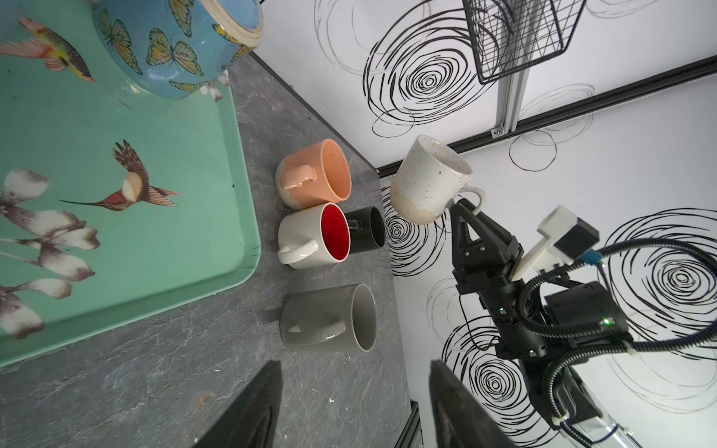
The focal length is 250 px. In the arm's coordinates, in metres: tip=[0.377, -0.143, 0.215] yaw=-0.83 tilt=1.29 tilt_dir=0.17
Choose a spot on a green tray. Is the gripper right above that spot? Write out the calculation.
Green tray: pixel (170, 255)
Spot straight below the gripper: (95, 372)
Gap right in the image ≈ 0.020 m
Gap up in the image ≈ 0.090 m
Image right, in the arm's axes = (cos(yaw), sin(yaw)) = (cos(-0.83), sin(-0.83)) = (0.675, -0.738)
Image up, in the arm's axes = (-sin(yaw), cos(yaw)) = (0.738, 0.675)
Move = gap right · image right + gap up · image up = 0.020 · (0.675, -0.738) + 0.090 · (0.738, 0.675) = (0.080, 0.046) m
New position = tip + move = (0.377, -0.143) + (0.080, 0.046) = (0.457, -0.097) m
Length of the move = √(0.080² + 0.046²) = 0.092 m
Lined up (within 0.02 m)? 0.092 ≥ 0.02, so no
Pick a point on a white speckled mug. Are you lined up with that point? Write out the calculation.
White speckled mug: pixel (434, 173)
Spot straight below the gripper: (95, 372)
Gap right in the image ≈ 0.175 m
Gap up in the image ≈ 0.205 m
Image right, in the arm's axes = (cos(yaw), sin(yaw)) = (cos(-0.83), sin(-0.83)) = (0.675, -0.738)
Image up, in the arm's axes = (-sin(yaw), cos(yaw)) = (0.738, 0.675)
Move = gap right · image right + gap up · image up = 0.175 · (0.675, -0.738) + 0.205 · (0.738, 0.675) = (0.269, 0.009) m
New position = tip + move = (0.377, -0.143) + (0.269, 0.009) = (0.646, -0.134) m
Length of the move = √(0.269² + 0.009²) = 0.269 m
Lined up (within 0.02 m)? 0.269 ≥ 0.02, so no
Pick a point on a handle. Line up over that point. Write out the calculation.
Handle: pixel (289, 255)
Spot straight below the gripper: (95, 372)
Gap right in the image ≈ 0.131 m
Gap up in the image ≈ 0.120 m
Image right, in the arm's axes = (cos(yaw), sin(yaw)) = (cos(-0.83), sin(-0.83)) = (0.675, -0.738)
Image up, in the arm's axes = (-sin(yaw), cos(yaw)) = (0.738, 0.675)
Move = gap right · image right + gap up · image up = 0.131 · (0.675, -0.738) + 0.120 · (0.738, 0.675) = (0.177, -0.016) m
New position = tip + move = (0.377, -0.143) + (0.177, -0.016) = (0.554, -0.159) m
Length of the move = √(0.177² + (-0.016)²) = 0.178 m
Lined up before moving (within 0.02 m)? 0.178 ≥ 0.02, so no
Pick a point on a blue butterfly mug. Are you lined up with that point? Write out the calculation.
Blue butterfly mug: pixel (173, 42)
Spot straight below the gripper: (95, 372)
Gap right in the image ≈ -0.060 m (measured parallel to the ground, though from here the point appears right of the landing spot)
Gap up in the image ≈ 0.224 m
Image right, in the arm's axes = (cos(yaw), sin(yaw)) = (cos(-0.83), sin(-0.83)) = (0.675, -0.738)
Image up, in the arm's axes = (-sin(yaw), cos(yaw)) = (0.738, 0.675)
Move = gap right · image right + gap up · image up = -0.060 · (0.675, -0.738) + 0.224 · (0.738, 0.675) = (0.125, 0.195) m
New position = tip + move = (0.377, -0.143) + (0.125, 0.195) = (0.502, 0.052) m
Length of the move = √(0.125² + 0.195²) = 0.232 m
Lined up (within 0.02 m)? 0.232 ≥ 0.02, so no
